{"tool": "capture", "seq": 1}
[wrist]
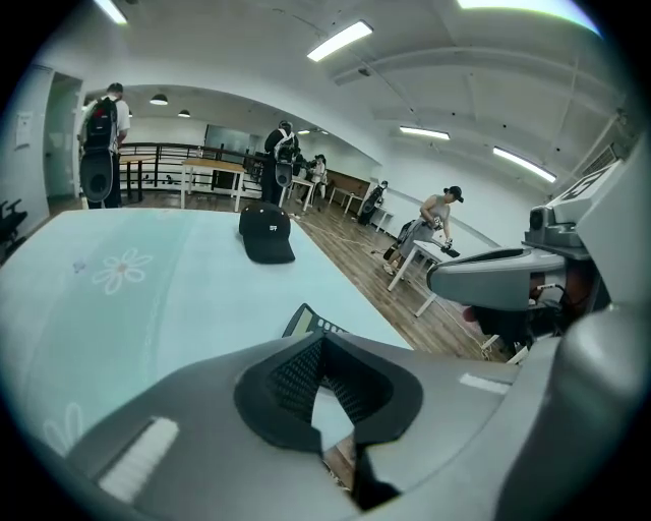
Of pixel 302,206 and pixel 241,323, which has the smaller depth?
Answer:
Pixel 241,323 is nearer.
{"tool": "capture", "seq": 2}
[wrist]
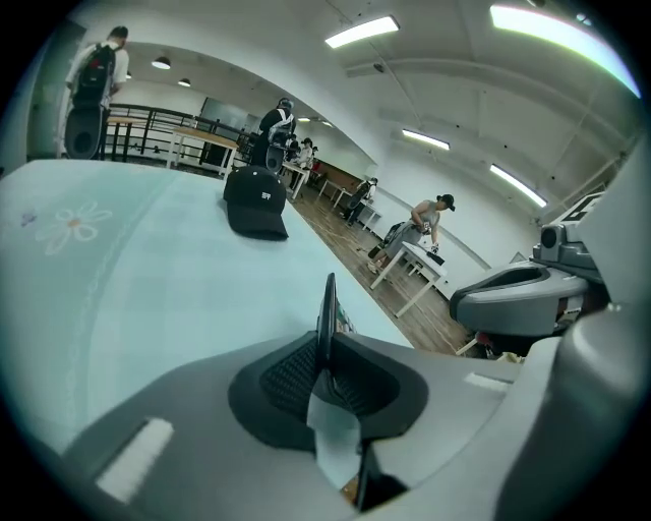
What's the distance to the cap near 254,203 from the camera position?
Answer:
I'd say 35.0 cm.
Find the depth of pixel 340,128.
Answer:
Approximately 322.2 cm.
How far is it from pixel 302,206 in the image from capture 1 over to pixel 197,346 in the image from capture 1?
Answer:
approx 427.6 cm
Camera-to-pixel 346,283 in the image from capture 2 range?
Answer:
The depth is 36.9 cm.
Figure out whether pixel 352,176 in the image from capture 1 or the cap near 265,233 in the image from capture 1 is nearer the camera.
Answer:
The cap near 265,233 in the image from capture 1, it seems.
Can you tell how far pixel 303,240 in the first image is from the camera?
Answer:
About 62.3 cm.
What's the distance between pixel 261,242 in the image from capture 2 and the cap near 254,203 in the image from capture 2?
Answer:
Roughly 11.0 cm in a straight line.
